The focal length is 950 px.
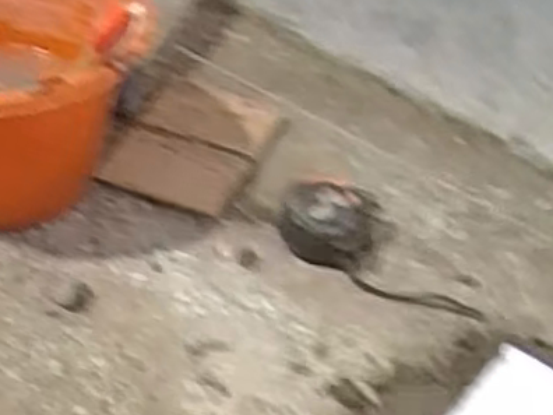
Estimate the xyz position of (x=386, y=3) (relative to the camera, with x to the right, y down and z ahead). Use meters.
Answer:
(0.113, -0.214, 1.039)

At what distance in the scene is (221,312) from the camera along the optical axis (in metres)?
0.787

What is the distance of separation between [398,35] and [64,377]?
1.787 feet

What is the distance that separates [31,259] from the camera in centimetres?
79.3

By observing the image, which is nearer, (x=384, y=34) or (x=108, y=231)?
(x=108, y=231)

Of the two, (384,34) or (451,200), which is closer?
(451,200)

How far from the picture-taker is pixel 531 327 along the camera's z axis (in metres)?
0.820

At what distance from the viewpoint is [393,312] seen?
0.821m

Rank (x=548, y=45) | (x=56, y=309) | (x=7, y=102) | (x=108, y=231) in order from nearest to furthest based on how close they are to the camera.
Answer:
(x=7, y=102)
(x=56, y=309)
(x=108, y=231)
(x=548, y=45)

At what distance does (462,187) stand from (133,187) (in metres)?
0.327

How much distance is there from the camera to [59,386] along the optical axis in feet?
2.297

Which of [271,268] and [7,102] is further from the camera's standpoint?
[271,268]

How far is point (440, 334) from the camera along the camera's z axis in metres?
0.806

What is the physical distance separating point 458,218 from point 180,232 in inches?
11.02

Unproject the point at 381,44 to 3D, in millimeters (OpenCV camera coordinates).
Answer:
(113, -177, 1068)

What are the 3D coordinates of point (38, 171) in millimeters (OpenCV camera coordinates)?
(-210, -32, 823)

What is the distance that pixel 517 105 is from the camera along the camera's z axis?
0.976 meters

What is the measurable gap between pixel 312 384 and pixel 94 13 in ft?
1.285

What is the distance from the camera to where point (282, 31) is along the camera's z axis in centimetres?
113.4

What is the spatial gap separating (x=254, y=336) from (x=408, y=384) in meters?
0.127

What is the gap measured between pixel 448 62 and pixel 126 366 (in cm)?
49.4

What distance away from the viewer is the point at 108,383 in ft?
2.326

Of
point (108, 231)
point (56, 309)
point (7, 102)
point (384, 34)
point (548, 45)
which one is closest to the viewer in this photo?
point (7, 102)
